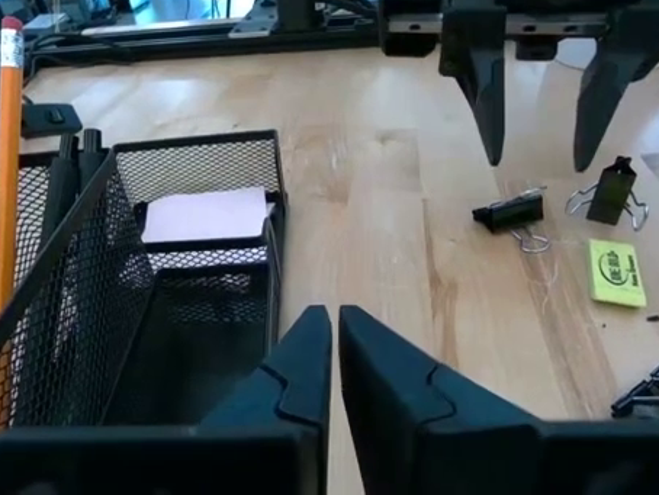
Mirror this picture across its horizontal midline: is the yellow-green eraser now left or right of centre? -> Right.
Between the black binder clip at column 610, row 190 and the image centre, which has the larger pixel x-coordinate, the centre or the object? -> The object.
If the camera image were mistakenly flipped horizontally, would the black binder clip appear to the left or right of the gripper? -> Left.
If the gripper must move toward the yellow-green eraser, should it shift left or right in the camera image? -> Right.
